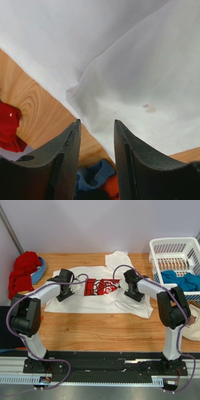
Prompt: Camera distance of the white cloth at (189, 62)? In cm, please. No need to be exact. Answer in JSON.
Response: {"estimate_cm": 13}

Prompt: Which way, and how far, should the hand shift sideways to be centered on the white cloth at (189, 62)? In cm, please. No need to be exact. Answer in JSON. Positive means right.
Response: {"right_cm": 7}

